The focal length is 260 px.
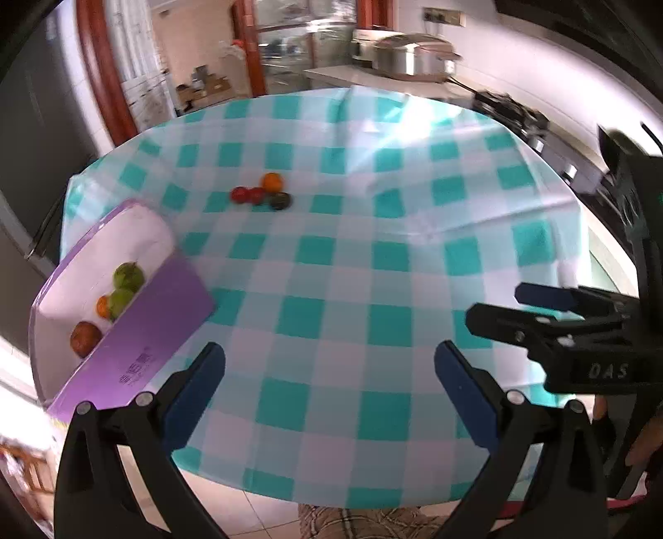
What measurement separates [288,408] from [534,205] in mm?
399

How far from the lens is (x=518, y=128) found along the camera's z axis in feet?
1.610

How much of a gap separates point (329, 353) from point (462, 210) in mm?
278

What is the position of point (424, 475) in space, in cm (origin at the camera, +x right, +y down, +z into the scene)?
(10.1, 21.7, 19.5)

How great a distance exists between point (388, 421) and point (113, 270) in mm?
518

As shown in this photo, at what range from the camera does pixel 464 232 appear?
13.46 inches

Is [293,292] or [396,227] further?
[396,227]

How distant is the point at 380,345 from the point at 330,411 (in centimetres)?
9.7

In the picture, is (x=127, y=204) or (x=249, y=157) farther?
(x=249, y=157)

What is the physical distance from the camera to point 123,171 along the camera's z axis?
1.173 ft

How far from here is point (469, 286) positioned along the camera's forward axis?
13.01 inches

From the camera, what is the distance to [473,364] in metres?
0.266

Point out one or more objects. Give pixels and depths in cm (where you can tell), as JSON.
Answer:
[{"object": "checked tablecloth", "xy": [373, 290], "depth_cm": 33.9}, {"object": "guava", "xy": [121, 301], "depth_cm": 27.5}, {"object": "purple box", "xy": [137, 332], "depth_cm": 21.8}, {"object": "cooker", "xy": [410, 56]}]

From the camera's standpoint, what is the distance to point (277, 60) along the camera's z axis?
1561 mm

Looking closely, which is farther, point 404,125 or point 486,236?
point 404,125

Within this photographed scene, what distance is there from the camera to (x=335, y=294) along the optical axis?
337mm

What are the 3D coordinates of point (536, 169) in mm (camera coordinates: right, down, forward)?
(306, -153, 262)

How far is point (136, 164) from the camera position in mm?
385
